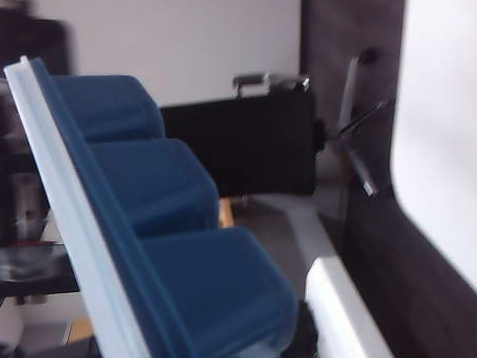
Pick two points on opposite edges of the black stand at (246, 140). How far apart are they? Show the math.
True size ≈ 37.8 cm
Opposite edges: (237, 95), (258, 193)
Size in the image = √((258 − 237)² + (193 − 95)²) = 100 px
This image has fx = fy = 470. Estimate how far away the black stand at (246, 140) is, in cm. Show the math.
Depth = focal length × true size ÷ size in the image = 470 × 37.8 ÷ 100 = 177.7 cm
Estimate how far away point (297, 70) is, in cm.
278.7
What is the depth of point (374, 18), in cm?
178.1
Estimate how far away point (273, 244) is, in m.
2.271
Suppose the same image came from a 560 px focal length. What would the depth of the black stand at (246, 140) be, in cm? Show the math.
Depth = focal length × true size ÷ size in the image = 560 × 37.8 ÷ 100 = 211.7 cm
